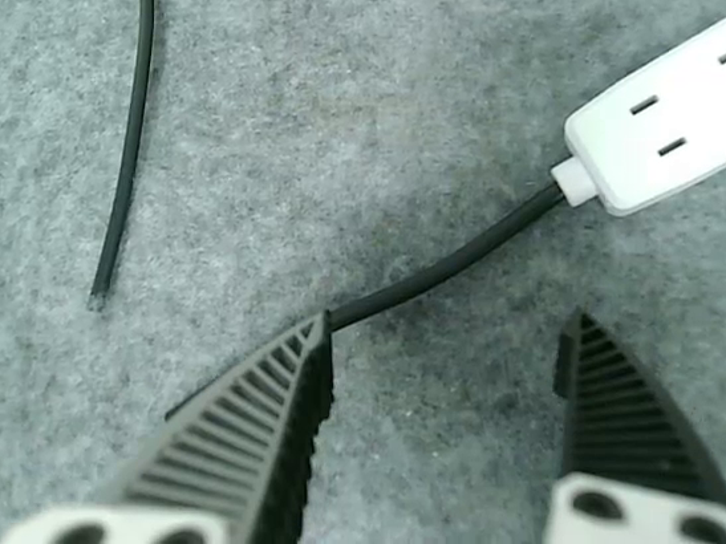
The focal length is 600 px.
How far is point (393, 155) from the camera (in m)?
0.158
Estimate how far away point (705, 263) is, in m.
0.146
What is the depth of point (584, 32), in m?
0.153
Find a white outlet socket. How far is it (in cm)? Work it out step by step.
Pixel: (690, 105)
Edge pixels: (655, 58), (720, 169)
Span in pixels = √((720 - 655)² + (169 - 58)²) = 129 px
Real span ≈ 2.8 cm
Distance from the camera = focal length · real span / span in pixels = 600 · 2.8 / 129 = 13.0 cm
